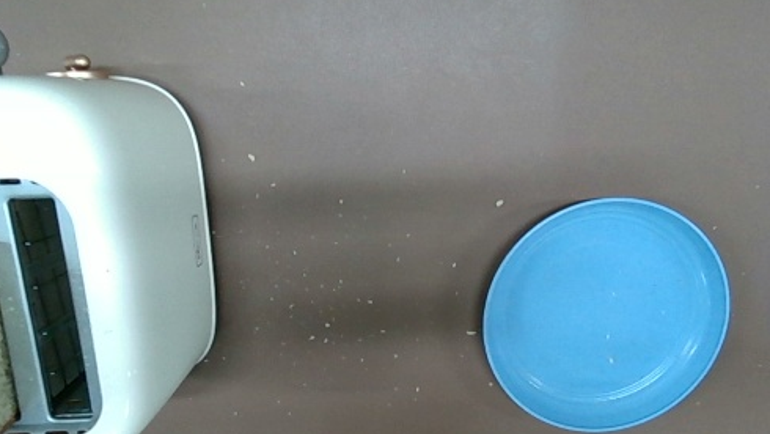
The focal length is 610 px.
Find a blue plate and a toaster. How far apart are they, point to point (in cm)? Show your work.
Blue plate: at (607, 308), depth ≈ 50.2 cm
Toaster: at (73, 164), depth ≈ 31.0 cm
Gap across the image ≈ 35.0 cm
Depth gap = 50.2 − 31.0 = 19.2 cm
Straight-line distance = √(gap across the image² + depth gap²) = √(35.0² + 19.2²) = 39.9 cm
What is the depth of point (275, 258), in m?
0.492
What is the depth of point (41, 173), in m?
0.309
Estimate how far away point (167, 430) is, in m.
0.530
